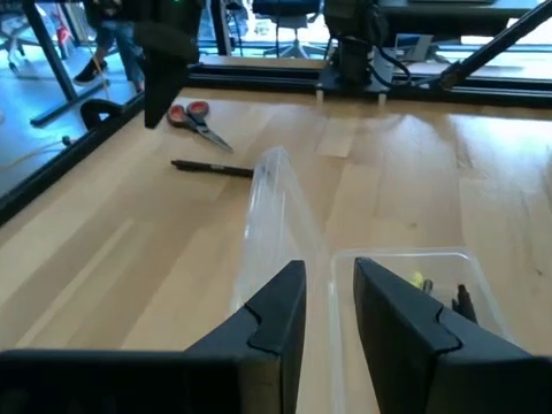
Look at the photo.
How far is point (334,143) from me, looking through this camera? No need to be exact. 56 cm
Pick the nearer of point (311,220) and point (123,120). point (311,220)
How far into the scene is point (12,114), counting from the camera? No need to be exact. 331 cm
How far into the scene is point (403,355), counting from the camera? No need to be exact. 7 cm
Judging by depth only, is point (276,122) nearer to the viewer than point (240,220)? no
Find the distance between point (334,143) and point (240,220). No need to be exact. 21 cm
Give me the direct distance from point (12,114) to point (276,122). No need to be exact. 361 cm
